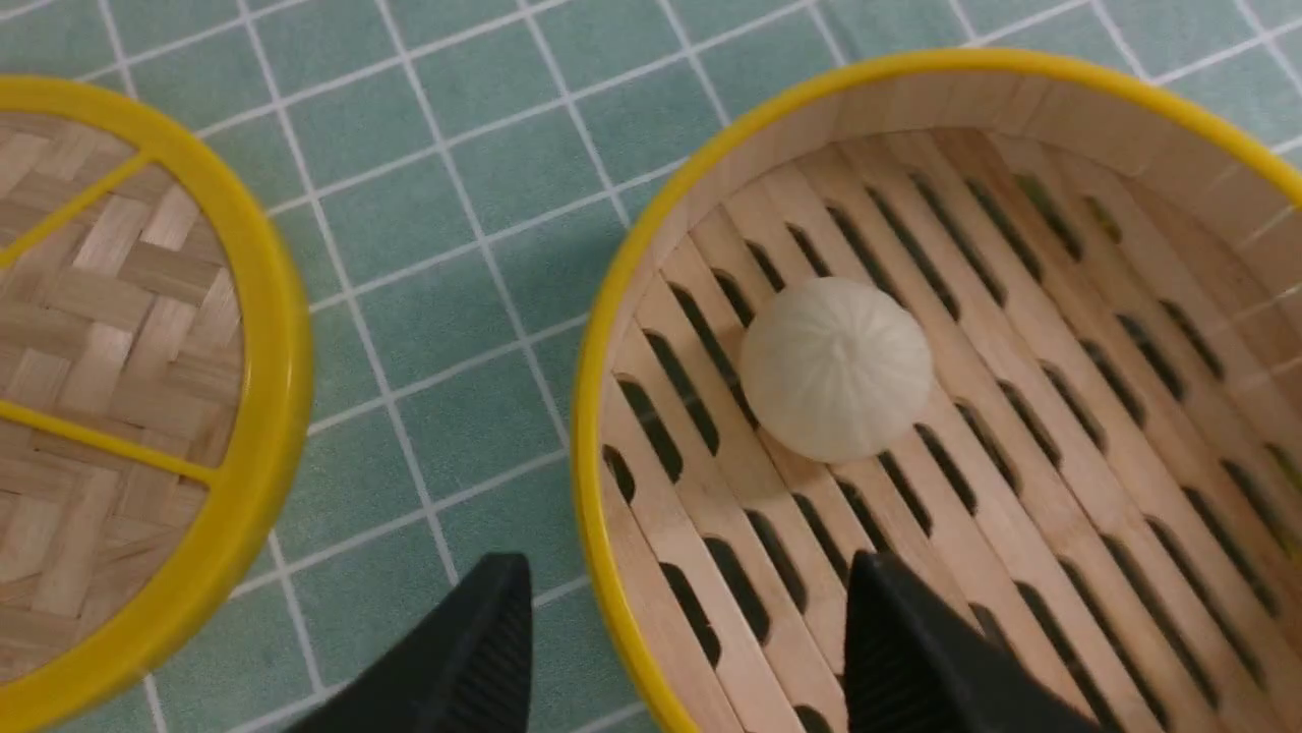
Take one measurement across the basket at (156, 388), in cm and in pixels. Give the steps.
True size ≈ 18.3 cm
Edge pixels: (155, 112), (155, 664)
Size in the image = 664 - 112 = 552 px
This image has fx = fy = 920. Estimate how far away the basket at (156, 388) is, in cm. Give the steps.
Distance from the camera = focal length × true size / size in the image = 920 × 18.3 / 552 = 30.5 cm
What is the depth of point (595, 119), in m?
0.33
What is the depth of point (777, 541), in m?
0.27
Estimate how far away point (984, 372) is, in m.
0.28
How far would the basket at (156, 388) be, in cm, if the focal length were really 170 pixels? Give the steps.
Distance from the camera = focal length × true size / size in the image = 170 × 18.3 / 552 = 5.6 cm
